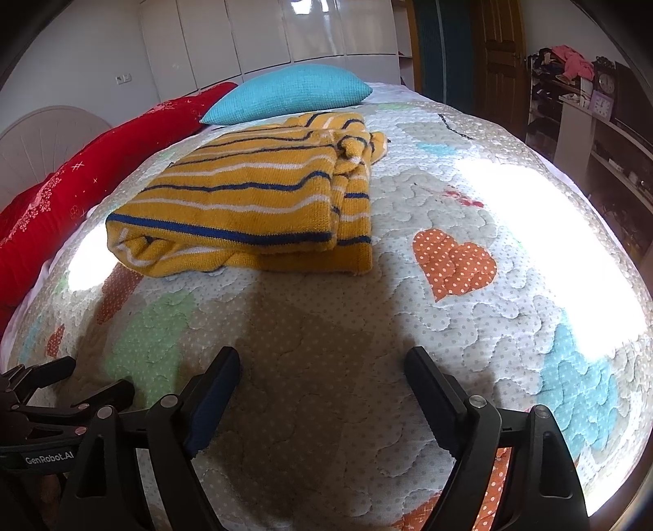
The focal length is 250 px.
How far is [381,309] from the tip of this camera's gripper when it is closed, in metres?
0.038

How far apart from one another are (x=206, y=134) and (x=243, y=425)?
27.68 inches

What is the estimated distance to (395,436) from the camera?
0.090 meters

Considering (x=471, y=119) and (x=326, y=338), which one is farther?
(x=471, y=119)

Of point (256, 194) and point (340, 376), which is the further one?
point (256, 194)

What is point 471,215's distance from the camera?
6.77 inches

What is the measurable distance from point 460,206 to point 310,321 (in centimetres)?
15.8

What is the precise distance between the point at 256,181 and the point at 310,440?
153mm

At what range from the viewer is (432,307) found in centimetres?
12.7

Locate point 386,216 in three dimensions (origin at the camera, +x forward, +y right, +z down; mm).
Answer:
(185, 50, -50)

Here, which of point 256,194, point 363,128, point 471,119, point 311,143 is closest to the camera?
point 256,194

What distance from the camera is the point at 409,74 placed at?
5.946 feet

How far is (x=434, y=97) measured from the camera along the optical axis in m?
2.153

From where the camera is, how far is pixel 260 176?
0.512 feet

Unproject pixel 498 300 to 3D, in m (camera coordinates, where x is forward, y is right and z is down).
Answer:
(0.120, 0.102, 0.011)

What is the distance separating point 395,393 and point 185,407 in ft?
0.283

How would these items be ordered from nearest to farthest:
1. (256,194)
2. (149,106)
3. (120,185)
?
(256,194) < (120,185) < (149,106)

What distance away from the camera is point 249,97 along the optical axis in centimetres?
47.9

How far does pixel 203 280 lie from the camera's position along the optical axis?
16.8cm

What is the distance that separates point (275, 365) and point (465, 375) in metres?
0.094

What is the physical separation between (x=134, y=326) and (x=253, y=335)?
104mm

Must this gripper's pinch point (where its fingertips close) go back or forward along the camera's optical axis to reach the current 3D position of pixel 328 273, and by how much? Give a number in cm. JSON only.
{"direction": "forward", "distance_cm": 2.6}

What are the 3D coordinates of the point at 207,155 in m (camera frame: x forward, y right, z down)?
(0.193, -0.106, -0.117)

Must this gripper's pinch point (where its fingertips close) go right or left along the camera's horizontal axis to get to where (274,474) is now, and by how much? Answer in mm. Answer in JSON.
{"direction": "left", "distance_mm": 22}

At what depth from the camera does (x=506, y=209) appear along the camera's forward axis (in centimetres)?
17.3

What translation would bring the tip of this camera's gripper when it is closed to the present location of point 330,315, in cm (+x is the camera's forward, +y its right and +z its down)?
(0.5, 0.3, -1.8)
